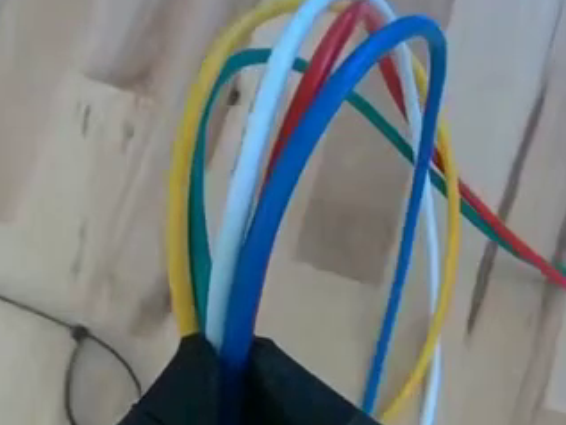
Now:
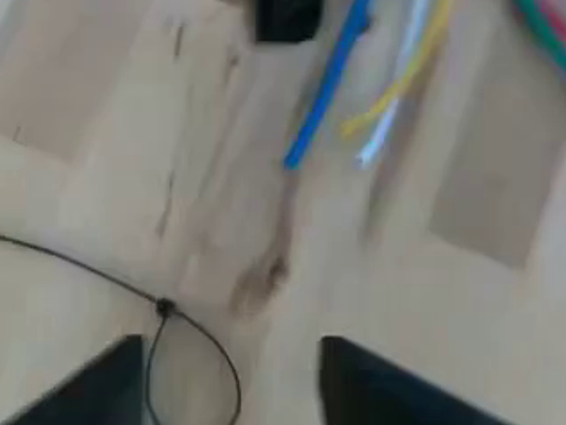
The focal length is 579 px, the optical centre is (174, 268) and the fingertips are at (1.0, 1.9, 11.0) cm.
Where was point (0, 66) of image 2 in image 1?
out of view
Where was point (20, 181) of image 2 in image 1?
out of view
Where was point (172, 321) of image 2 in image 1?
[86, 343]
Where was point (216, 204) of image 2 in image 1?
[120, 247]
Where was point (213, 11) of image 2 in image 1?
[112, 96]
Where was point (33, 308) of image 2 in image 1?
out of view
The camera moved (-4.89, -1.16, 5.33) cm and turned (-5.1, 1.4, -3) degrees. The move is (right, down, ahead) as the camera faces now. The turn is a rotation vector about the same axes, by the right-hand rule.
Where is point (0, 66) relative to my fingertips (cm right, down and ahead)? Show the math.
In image 1: out of view, so can't triangulate
Depth ~ 22.6 cm
Right of the camera = (x - centre x) * depth / focal length = (0 - 174) * 22.6 / 579 = -6.8 cm
Down from the camera = (y - centre y) * depth / focal length = (66 - 268) * 22.6 / 579 = -7.9 cm
From the fingertips = (right, down, depth) - fingertips = (-6.8, -7.9, 22.6) - (1.0, 1.9, 11.0) = (-7.8, -9.8, 11.6) cm
Is that point where the fingertips would close? no
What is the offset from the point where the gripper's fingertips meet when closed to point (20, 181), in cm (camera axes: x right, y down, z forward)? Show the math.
In image 1: out of view, so can't triangulate
Depth ~ 22.3 cm
Right of the camera = (x - centre x) * depth / focal length = (20 - 174) * 22.3 / 579 = -5.9 cm
Down from the camera = (y - centre y) * depth / focal length = (181 - 268) * 22.3 / 579 = -3.4 cm
From the fingertips = (right, down, depth) - fingertips = (-5.9, -3.4, 22.3) - (1.0, 1.9, 11.0) = (-6.9, -5.3, 11.3) cm
Is that point where the fingertips would close? no
